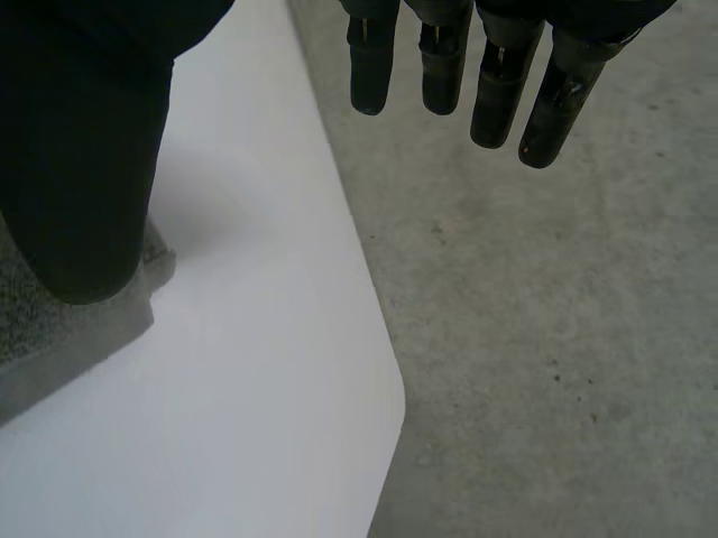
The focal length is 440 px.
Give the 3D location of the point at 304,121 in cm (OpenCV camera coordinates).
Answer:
(-6.0, -17.0, 52.2)

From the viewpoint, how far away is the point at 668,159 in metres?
0.49

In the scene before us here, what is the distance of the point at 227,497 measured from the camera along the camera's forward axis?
11.03 inches

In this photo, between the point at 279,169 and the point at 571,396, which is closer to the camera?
the point at 279,169

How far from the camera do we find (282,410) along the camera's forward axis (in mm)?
351

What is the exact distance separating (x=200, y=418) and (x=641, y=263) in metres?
0.51

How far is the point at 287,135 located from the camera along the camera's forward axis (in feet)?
1.53

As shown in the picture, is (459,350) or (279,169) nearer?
(279,169)

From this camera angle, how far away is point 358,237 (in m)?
0.61

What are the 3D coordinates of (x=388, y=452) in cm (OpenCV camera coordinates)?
(4.1, 23.0, 54.2)

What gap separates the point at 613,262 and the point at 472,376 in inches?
9.27

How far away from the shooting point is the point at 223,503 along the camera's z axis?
0.28 metres

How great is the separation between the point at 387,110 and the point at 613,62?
0.26 metres

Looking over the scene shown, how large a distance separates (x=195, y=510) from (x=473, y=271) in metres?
0.43

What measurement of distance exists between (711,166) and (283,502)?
0.55 meters

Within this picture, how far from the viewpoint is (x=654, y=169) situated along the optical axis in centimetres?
49.4

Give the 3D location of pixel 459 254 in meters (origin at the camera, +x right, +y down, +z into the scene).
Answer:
(0.138, -0.014, 0.584)

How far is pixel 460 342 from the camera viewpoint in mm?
617

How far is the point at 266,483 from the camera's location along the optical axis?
316 mm

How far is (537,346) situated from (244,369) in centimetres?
42.2
